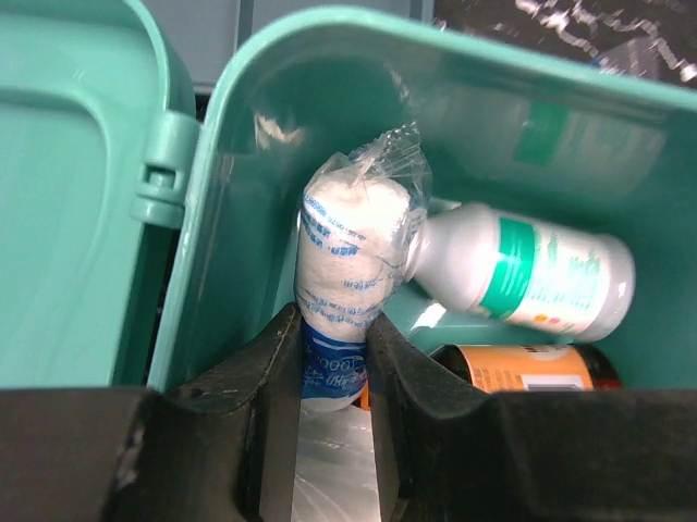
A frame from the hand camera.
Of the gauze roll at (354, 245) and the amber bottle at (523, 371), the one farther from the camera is the amber bottle.
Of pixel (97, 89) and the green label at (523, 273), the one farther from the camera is the green label at (523, 273).
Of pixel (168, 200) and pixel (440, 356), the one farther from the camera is pixel (440, 356).
